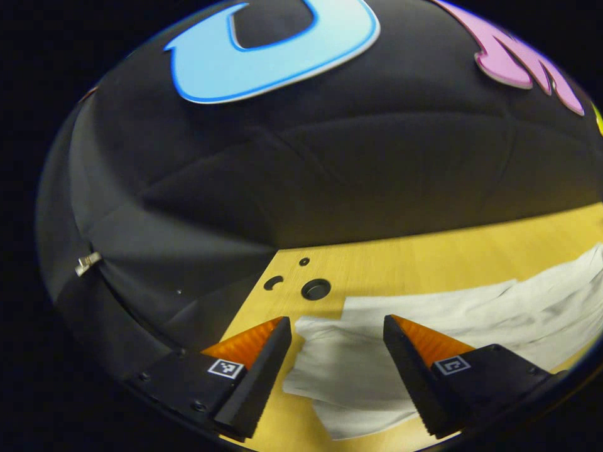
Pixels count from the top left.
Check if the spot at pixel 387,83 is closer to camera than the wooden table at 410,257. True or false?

true

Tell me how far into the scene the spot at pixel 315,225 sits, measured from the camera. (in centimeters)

about 37.9 centimeters

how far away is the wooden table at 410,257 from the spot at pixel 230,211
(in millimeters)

about 353 millimeters

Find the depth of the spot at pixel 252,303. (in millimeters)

about 342 millimeters

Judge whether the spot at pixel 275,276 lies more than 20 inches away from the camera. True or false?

false

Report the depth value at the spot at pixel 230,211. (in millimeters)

about 381 millimeters

